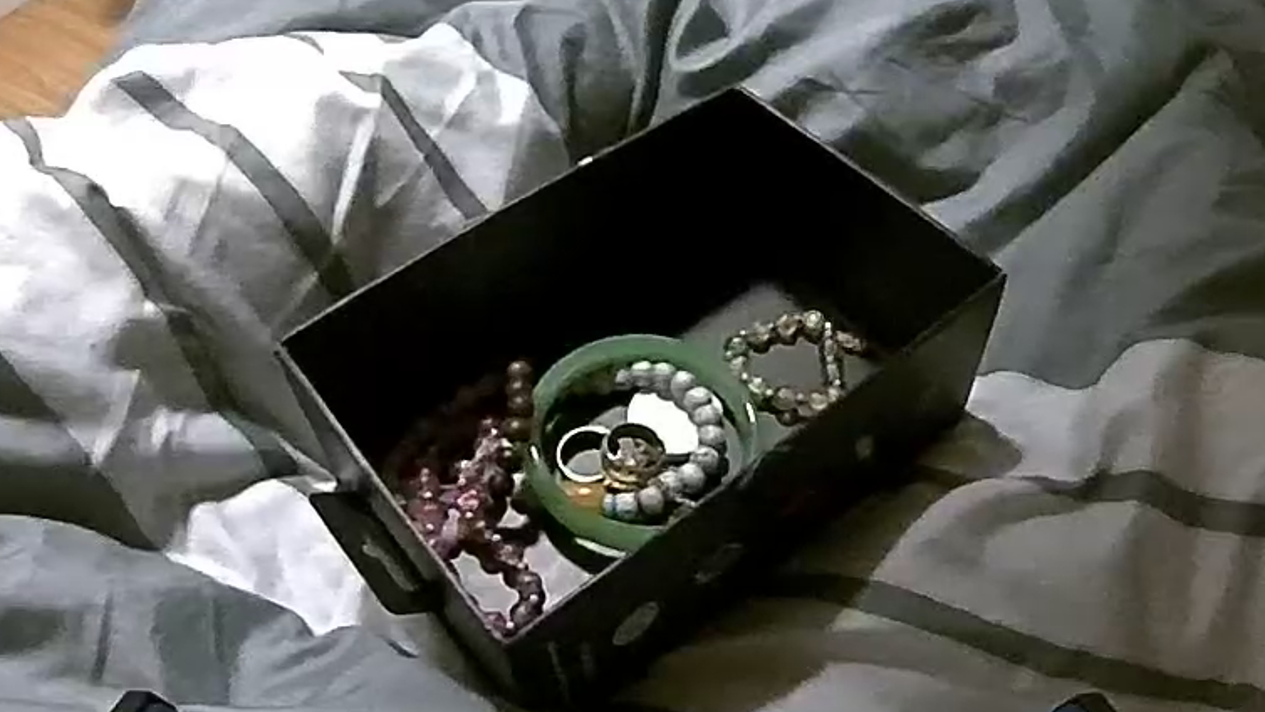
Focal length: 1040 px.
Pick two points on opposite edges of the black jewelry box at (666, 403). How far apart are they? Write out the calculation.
Actual size ≈ 13.1 cm
Edge pixels: (529, 196), (772, 562)
Size in pixels = sqrt((772 - 529)^2 + (562 - 196)^2) = 439 px
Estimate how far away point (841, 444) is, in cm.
27.4
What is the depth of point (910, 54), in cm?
36.8
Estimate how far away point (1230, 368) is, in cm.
27.2
